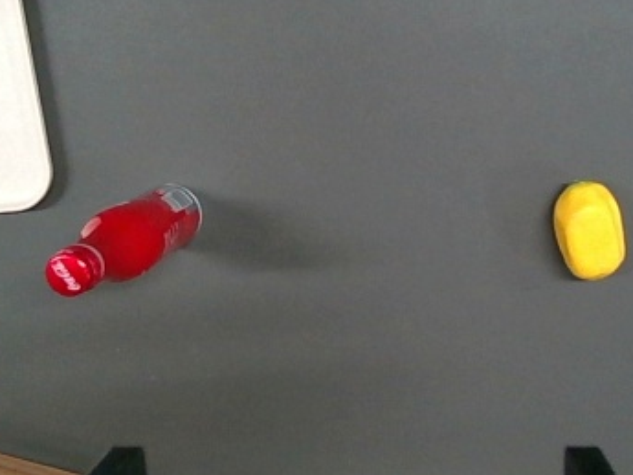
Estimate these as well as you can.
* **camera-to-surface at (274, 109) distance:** 58 cm
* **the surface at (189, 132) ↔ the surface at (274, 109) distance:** 7 cm
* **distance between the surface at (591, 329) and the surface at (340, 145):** 27 cm
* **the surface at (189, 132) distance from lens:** 59 cm
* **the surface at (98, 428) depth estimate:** 66 cm
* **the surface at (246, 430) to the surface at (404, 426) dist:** 14 cm
